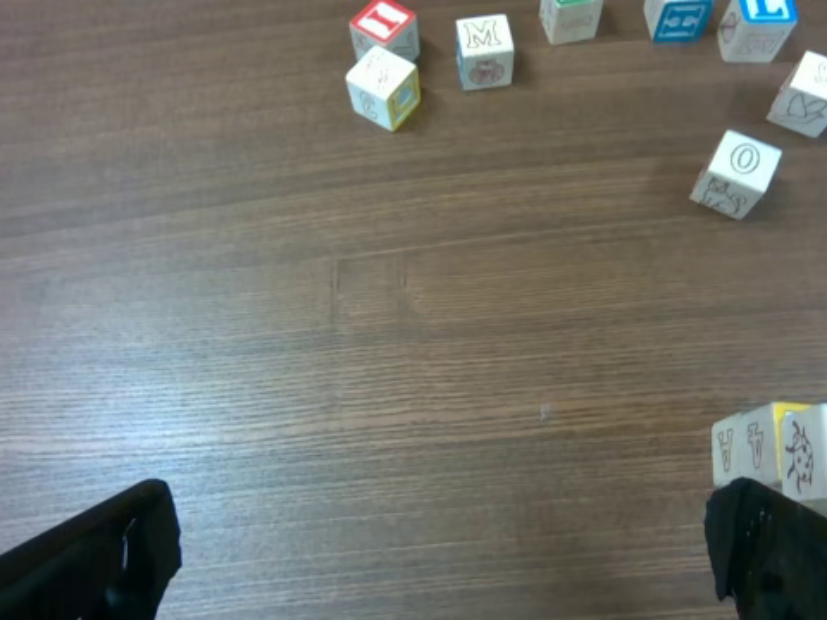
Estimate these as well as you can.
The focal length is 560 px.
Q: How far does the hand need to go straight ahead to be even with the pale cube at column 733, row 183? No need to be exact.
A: The fingertips would draw level with the pale cube at column 733, row 183 after a forward move of 22 cm.
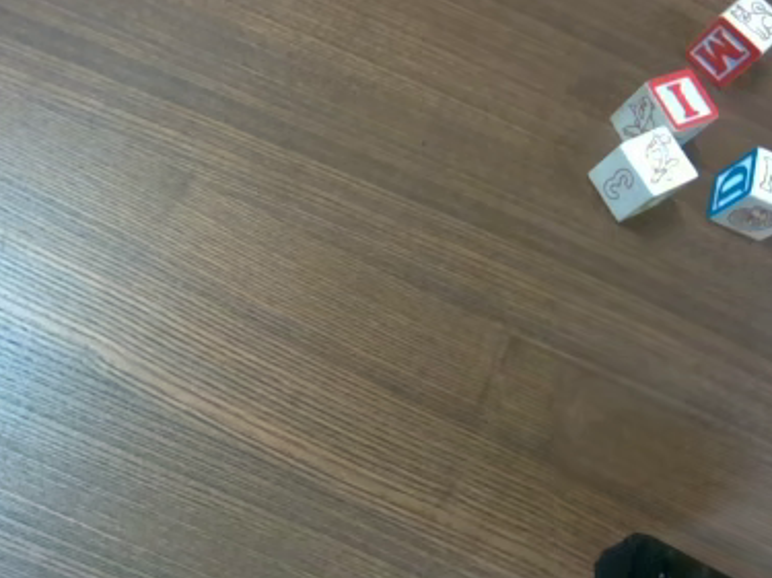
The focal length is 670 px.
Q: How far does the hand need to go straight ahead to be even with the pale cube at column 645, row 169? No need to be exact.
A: The fingertips would draw level with the pale cube at column 645, row 169 after a forward move of 25 cm.
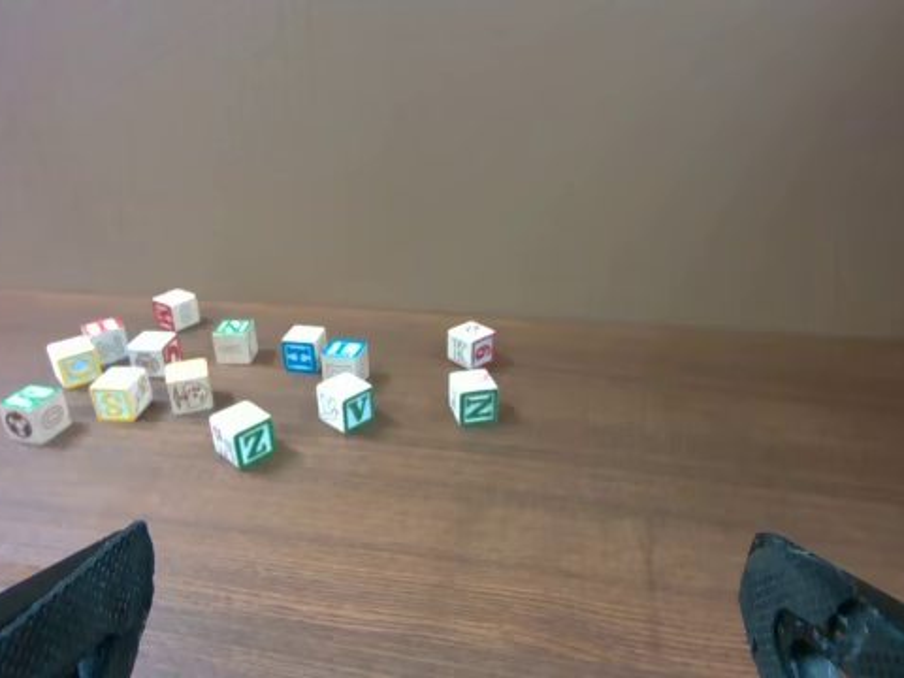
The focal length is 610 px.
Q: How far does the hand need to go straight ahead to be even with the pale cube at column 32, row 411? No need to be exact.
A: The fingertips would draw level with the pale cube at column 32, row 411 after a forward move of 29 cm.
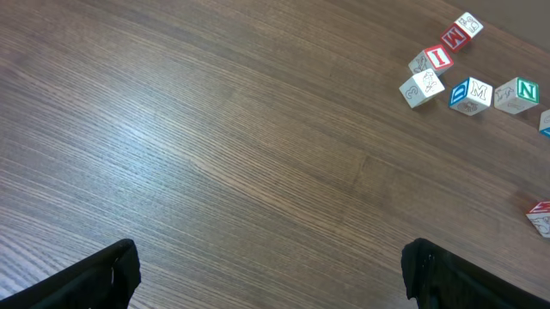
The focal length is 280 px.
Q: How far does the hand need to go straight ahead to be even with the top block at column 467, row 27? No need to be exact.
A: The fingertips would draw level with the top block at column 467, row 27 after a forward move of 32 cm.
